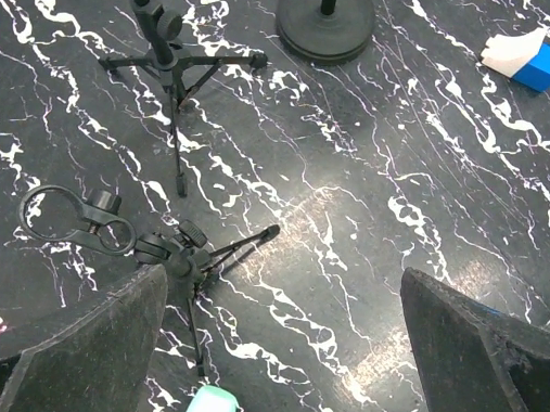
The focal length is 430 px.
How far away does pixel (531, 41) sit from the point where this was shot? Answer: 452 mm or so.
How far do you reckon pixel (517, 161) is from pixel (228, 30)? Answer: Best guess: 359 mm.
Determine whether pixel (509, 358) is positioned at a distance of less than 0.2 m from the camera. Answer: yes
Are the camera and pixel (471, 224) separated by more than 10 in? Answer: yes
